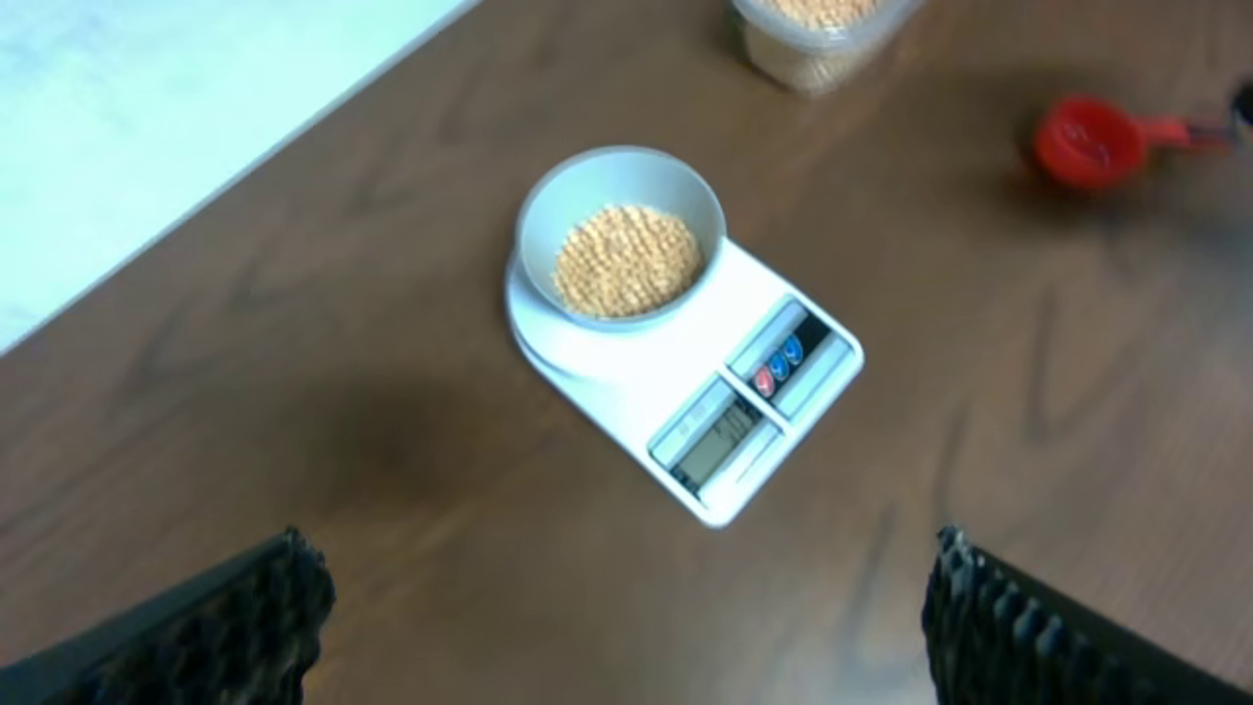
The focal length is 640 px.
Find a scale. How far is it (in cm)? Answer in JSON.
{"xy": [711, 388], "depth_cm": 39.9}
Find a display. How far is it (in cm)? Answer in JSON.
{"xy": [711, 451], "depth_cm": 38.6}
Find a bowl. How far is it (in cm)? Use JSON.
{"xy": [611, 175], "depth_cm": 40.6}
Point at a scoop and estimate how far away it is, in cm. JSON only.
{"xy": [1093, 143], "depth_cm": 45.5}
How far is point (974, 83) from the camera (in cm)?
51.1
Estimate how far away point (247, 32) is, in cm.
45.6
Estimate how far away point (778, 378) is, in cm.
40.2
